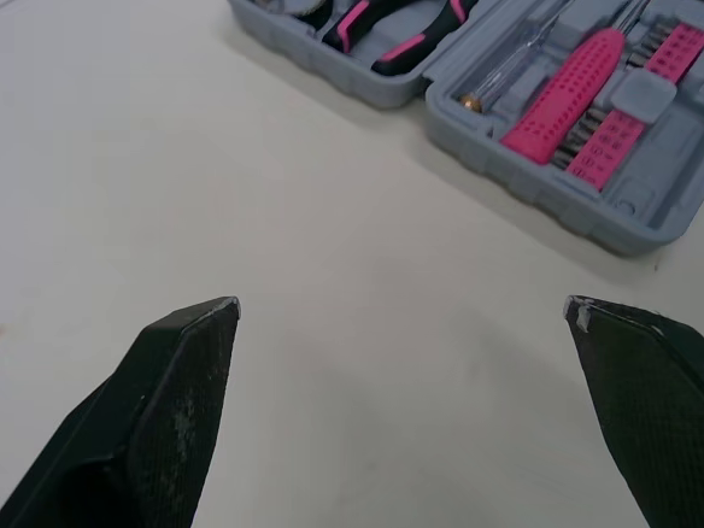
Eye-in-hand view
- Out of the surface at (438, 78) and the surface at (581, 328), which is closer in? Answer in a sentence.
- The surface at (581, 328) is closer to the camera.
- Out of the surface at (145, 359) and the surface at (639, 135), which is closer in? Answer in a sentence.
- The surface at (145, 359) is closer to the camera.
- Give the depth of the surface at (494, 250) relative to the camera. Use inches. Answer in a sentence.
- I'd say 7.8 inches.
- From the camera, how far is the surface at (527, 113) in inches? Tell me briefly.
- Roughly 8.2 inches.
- So how far away from us is the surface at (547, 252) in this picture in inches? Answer in a sentence.
- Its depth is about 7.7 inches.
- Checking: how far is the surface at (547, 252) from the surface at (581, 328) in inches? Tell me briefly.
- Roughly 4.3 inches in a straight line.
